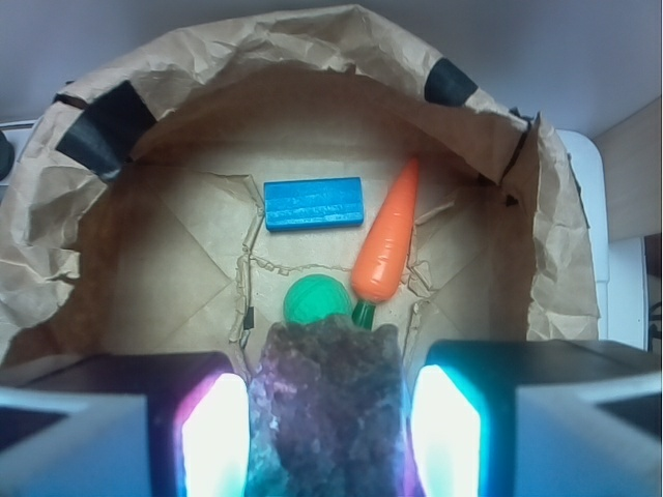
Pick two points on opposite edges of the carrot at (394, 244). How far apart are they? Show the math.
True size ≈ 2.7 cm
Endpoints: (368, 234), (409, 251)
Apparent size = √((409 - 368)² + (251 - 234)²) = 44 px
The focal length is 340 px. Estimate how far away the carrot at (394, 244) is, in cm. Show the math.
Depth = focal length · true size / apparent size = 340 · 2.7 / 44 = 20.9 cm
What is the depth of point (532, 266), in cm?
12.2
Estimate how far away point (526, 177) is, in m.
0.12
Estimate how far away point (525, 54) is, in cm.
17.4
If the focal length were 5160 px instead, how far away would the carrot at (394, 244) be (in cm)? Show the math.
Depth = focal length · true size / apparent size = 5160 · 2.7 / 44 = 316.6 cm
